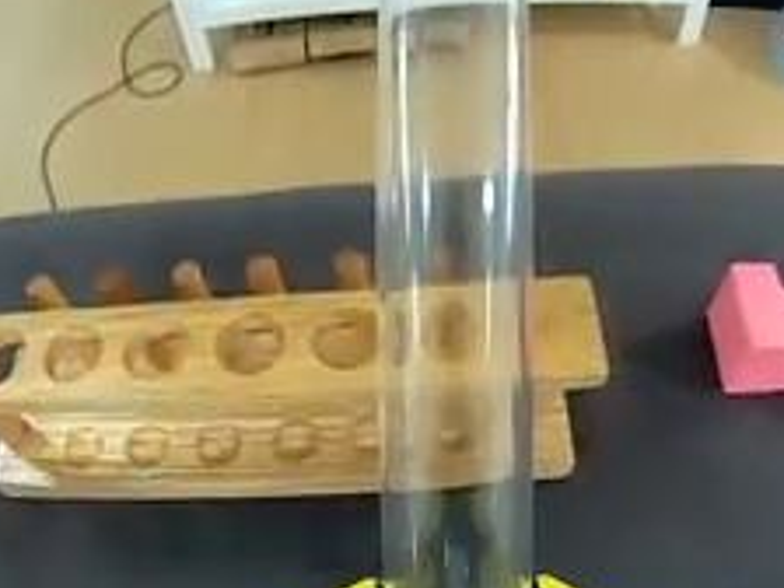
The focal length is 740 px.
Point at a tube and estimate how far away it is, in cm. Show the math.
Position in the image: (449, 1)
Endpoints: (383, 402), (530, 402)
Size in pixels = 530 - 383 = 147 px
Actual size ≈ 2.0 cm
Depth = focal length · actual size / size in pixels = 740 · 2.0 / 147 = 10.1 cm
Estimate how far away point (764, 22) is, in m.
1.700
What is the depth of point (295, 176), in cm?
141.1
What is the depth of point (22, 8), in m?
1.791
